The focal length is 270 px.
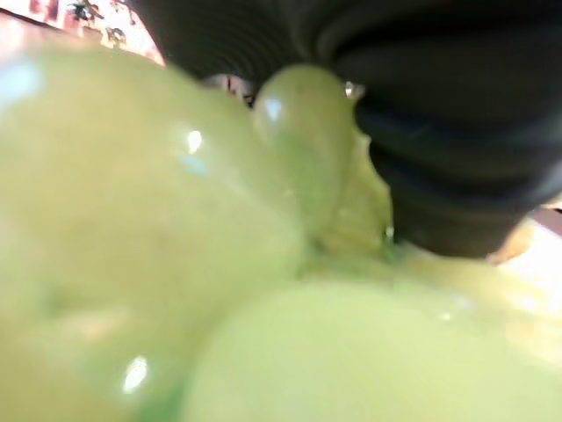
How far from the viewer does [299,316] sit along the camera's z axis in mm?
56

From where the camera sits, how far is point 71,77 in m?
0.062

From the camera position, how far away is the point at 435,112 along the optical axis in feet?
0.197

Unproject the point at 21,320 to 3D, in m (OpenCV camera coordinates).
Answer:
(-0.050, 0.017, 0.051)

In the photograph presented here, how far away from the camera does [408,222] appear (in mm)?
86

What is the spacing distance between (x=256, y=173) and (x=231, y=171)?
3.3cm

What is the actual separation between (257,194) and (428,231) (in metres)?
0.058

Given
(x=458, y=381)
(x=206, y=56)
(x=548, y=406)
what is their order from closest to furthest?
(x=458, y=381), (x=548, y=406), (x=206, y=56)

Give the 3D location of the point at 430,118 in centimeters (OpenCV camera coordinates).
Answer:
(3.2, -2.4, 6.2)

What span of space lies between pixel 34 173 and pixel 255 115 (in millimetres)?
70

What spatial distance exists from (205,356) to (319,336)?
2.5 centimetres

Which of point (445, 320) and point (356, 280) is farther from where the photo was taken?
point (356, 280)

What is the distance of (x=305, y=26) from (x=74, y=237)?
6.5 centimetres

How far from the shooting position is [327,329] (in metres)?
0.064

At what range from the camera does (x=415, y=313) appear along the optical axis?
49 millimetres

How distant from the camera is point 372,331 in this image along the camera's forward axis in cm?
7.0

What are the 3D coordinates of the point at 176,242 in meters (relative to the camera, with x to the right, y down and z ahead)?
(-0.022, 0.003, 0.055)

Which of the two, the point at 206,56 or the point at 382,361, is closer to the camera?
the point at 382,361

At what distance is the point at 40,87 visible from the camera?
0.061m

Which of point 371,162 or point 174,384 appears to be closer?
point 174,384

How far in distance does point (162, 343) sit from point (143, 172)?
0.034m

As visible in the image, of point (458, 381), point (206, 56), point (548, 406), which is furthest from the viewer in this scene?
point (206, 56)

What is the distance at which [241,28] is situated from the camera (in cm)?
7.6
